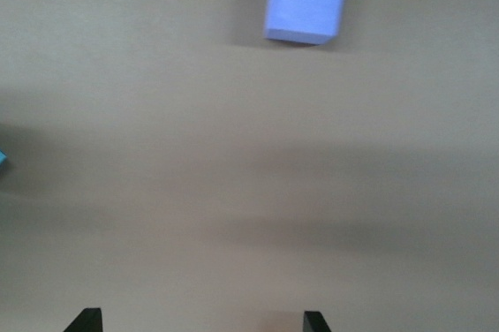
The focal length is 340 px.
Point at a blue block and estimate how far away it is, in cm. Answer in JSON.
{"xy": [303, 14], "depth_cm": 29.1}
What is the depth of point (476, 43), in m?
0.345
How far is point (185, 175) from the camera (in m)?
0.399
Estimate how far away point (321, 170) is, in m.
0.390
